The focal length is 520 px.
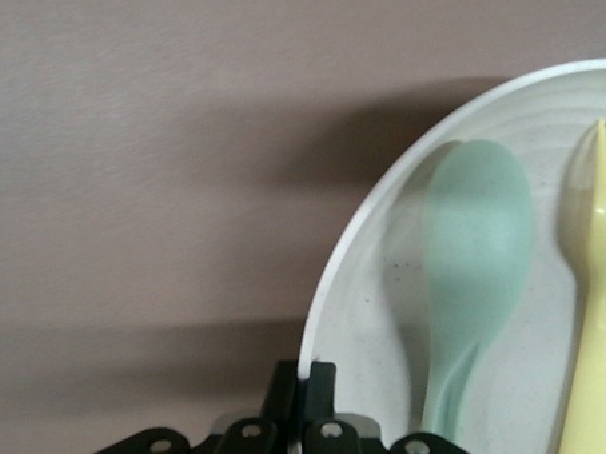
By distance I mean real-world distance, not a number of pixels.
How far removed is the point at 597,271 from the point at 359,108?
9.9 centimetres

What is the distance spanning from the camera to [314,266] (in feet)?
0.618

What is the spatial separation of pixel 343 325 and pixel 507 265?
0.174 feet

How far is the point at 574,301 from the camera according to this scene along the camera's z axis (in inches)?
7.04

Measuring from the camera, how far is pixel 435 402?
0.165 m

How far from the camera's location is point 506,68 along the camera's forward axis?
17.7 centimetres

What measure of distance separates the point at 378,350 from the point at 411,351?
0.039 ft

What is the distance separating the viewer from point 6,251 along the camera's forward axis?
18.3cm

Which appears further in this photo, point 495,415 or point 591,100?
point 495,415

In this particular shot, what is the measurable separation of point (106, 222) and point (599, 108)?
16.8cm

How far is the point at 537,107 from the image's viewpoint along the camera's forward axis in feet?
0.507

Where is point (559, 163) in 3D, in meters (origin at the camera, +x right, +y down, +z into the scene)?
(0.084, -0.021, 0.164)

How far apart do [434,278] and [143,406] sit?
0.118 metres

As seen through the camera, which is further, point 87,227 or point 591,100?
point 87,227

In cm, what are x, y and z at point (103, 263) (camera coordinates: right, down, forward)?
(-6.9, 1.3, 18.5)

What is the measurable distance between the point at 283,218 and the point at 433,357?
69 mm

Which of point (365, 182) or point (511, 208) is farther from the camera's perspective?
point (365, 182)

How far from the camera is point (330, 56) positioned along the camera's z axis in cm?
17.4

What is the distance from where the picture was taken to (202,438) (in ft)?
0.654

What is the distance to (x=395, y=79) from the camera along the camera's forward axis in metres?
0.177

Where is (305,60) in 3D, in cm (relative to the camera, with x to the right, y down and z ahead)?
(0.1, -5.6, 17.4)
